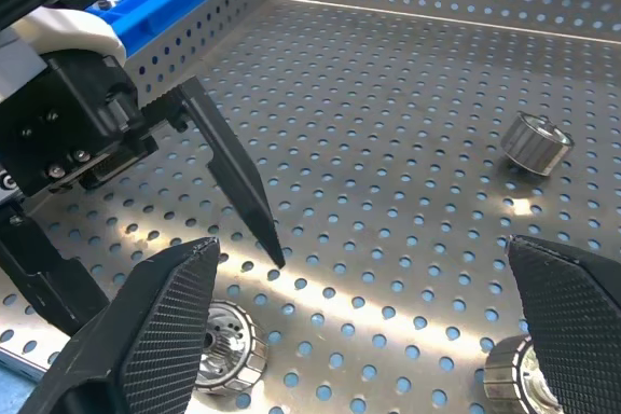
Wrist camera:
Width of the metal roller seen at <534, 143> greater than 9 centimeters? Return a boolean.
false

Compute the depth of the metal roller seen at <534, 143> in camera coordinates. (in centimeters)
about 25.9 centimeters

